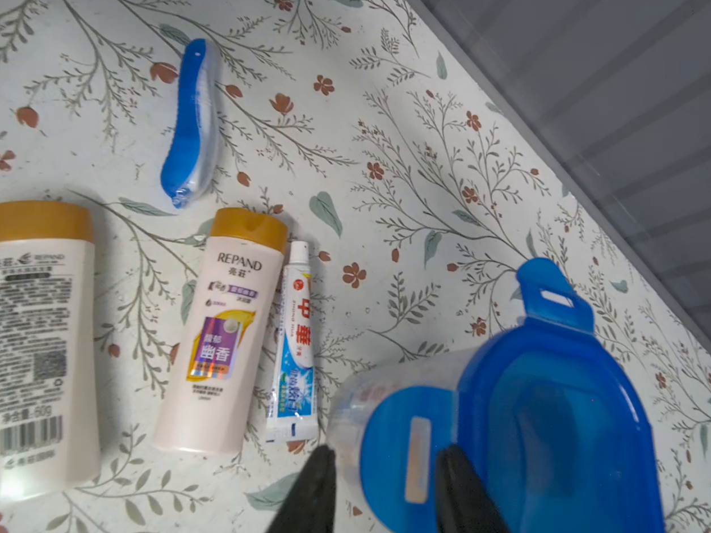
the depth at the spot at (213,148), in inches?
9.5 inches
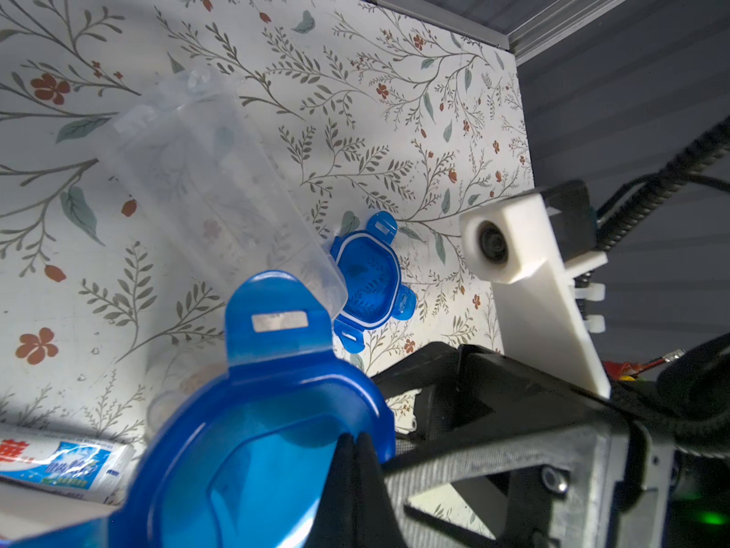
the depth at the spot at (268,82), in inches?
9.5 inches
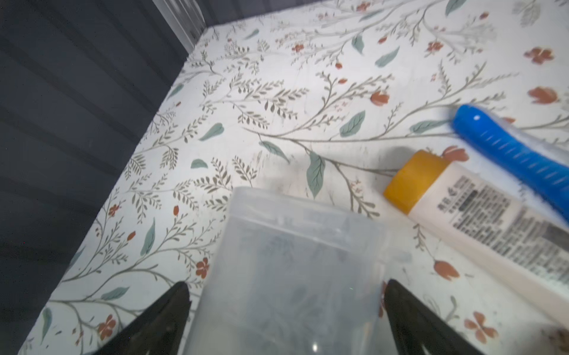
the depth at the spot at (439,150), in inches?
5.7 inches
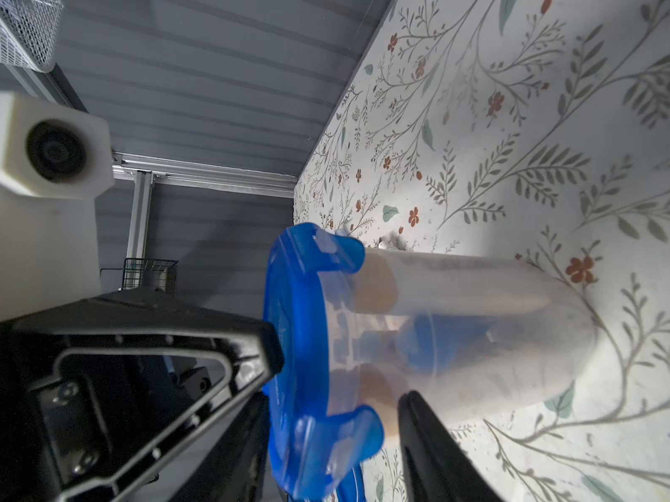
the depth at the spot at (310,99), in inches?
20.8 inches
